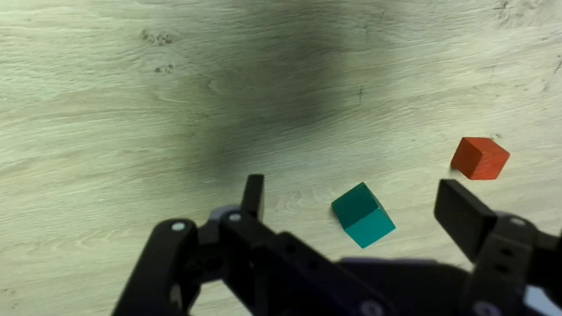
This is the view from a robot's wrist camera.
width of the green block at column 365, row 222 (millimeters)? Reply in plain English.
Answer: The green block at column 365, row 222 measures 52 mm across.
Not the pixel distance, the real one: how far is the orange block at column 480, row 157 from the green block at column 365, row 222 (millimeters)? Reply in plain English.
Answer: distance from the orange block at column 480, row 157 to the green block at column 365, row 222 is roughly 154 mm
